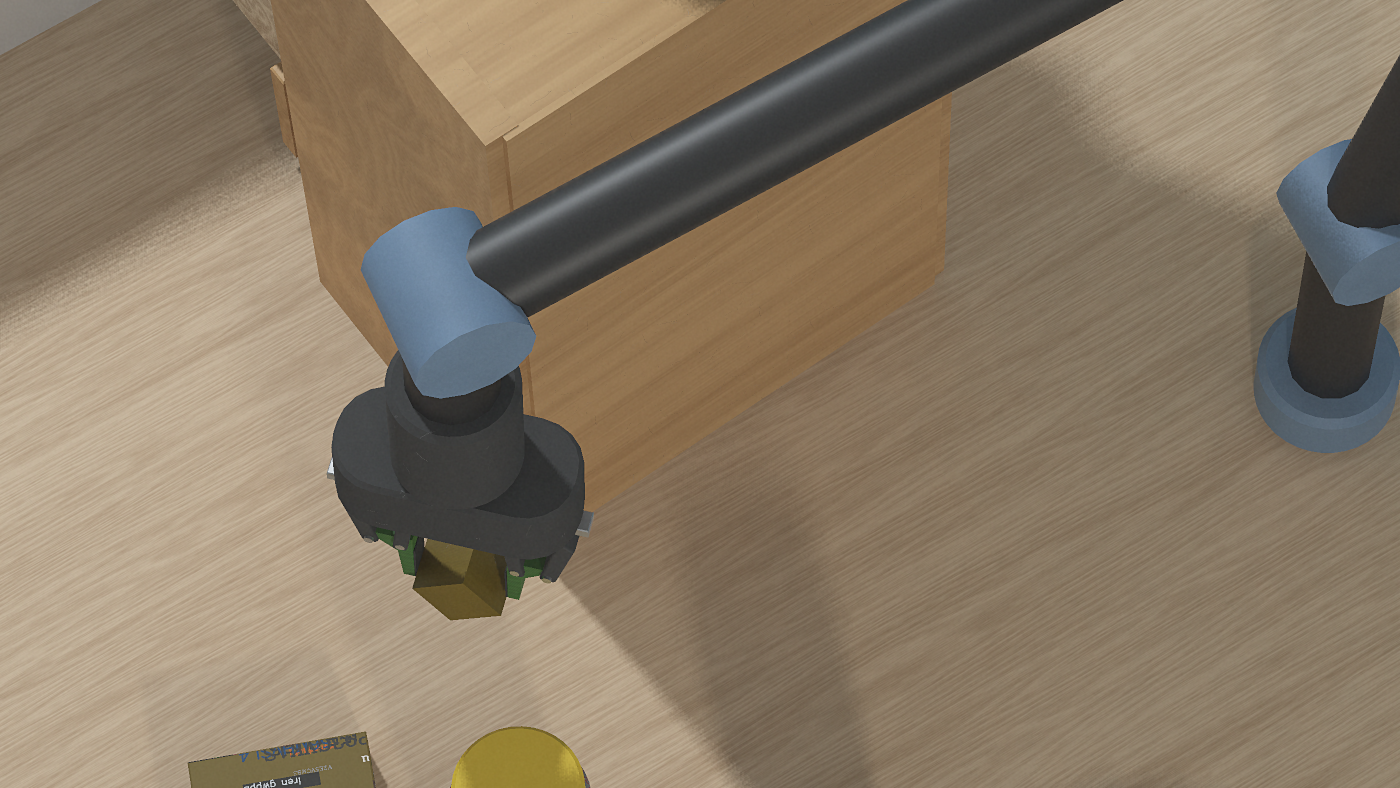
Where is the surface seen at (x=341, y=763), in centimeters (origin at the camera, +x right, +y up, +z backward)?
(-17.5, -18.1, -266.7)

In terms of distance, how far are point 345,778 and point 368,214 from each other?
0.905ft

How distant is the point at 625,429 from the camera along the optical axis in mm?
2703

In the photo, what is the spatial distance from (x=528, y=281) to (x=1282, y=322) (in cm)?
60.5

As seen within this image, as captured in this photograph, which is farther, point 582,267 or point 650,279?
point 650,279

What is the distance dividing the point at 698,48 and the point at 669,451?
37.8 cm

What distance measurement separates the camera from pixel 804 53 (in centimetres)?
250.2

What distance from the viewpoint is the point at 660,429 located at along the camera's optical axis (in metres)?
2.731

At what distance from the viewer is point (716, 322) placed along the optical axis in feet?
8.770

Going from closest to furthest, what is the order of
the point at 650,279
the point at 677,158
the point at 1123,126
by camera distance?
the point at 677,158, the point at 650,279, the point at 1123,126

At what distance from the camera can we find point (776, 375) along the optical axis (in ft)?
9.094

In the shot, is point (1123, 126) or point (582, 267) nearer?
point (582, 267)

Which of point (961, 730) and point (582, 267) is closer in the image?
point (582, 267)

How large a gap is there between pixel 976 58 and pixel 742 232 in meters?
0.363

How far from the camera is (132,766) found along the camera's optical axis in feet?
8.858

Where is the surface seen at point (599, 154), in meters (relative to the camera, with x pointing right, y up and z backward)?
(-0.045, 0.107, -2.448)

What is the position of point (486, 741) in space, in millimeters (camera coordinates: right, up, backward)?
(-100, -163, -2552)

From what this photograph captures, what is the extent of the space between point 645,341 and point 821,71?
39.2cm

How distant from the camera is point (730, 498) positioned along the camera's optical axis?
2.759 meters

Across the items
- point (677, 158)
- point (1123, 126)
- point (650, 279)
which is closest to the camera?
point (677, 158)

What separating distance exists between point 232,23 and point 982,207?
0.410 metres

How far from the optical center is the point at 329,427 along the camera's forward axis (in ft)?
9.124

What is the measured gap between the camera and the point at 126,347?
9.199 ft
